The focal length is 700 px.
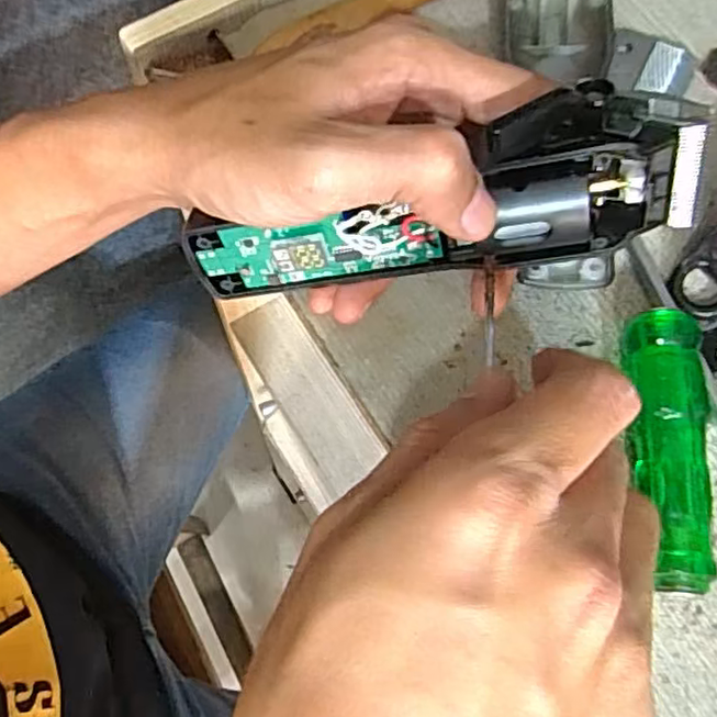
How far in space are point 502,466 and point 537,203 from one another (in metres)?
0.11

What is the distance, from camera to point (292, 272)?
0.838 feet

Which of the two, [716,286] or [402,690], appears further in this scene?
[716,286]

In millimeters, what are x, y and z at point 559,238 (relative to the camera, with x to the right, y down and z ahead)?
(65, -39, 231)

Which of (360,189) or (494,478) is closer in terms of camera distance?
(494,478)

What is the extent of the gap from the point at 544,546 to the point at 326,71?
5.90 inches

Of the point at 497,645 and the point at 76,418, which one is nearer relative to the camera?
the point at 497,645

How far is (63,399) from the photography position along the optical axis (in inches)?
22.43

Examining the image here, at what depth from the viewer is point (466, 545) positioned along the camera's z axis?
14.3cm

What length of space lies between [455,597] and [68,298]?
0.77 meters

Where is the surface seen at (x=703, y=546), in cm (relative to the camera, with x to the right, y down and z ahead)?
(10.7, 5.8, 22.0)

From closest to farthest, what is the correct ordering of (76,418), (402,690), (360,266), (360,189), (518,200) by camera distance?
1. (402,690)
2. (360,189)
3. (518,200)
4. (360,266)
5. (76,418)

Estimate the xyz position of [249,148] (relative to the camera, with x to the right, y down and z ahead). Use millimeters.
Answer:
(-32, -62, 209)

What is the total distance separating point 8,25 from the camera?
50.5 cm

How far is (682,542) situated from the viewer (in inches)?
8.68

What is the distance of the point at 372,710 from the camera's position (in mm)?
136

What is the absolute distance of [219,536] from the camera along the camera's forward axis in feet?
3.48

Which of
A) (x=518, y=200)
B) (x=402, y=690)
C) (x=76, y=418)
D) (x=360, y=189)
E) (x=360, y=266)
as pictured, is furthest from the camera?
(x=76, y=418)

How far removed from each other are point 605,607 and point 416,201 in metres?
0.12

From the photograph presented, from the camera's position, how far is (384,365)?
25.9cm

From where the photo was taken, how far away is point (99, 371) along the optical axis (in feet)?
1.95

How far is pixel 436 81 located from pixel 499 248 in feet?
0.18

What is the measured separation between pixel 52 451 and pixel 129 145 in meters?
0.38
